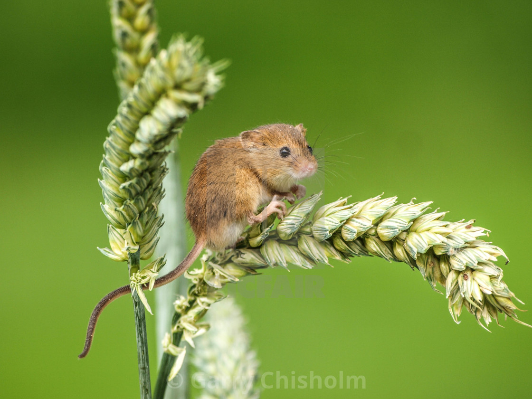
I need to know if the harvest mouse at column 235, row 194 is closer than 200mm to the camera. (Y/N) Y
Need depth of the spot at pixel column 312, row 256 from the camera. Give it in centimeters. 10.2cm
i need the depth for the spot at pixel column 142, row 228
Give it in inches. 3.6in
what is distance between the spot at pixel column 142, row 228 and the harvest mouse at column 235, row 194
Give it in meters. 0.040m
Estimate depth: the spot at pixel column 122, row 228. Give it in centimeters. 9.3cm
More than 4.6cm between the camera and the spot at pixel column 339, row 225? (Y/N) Y
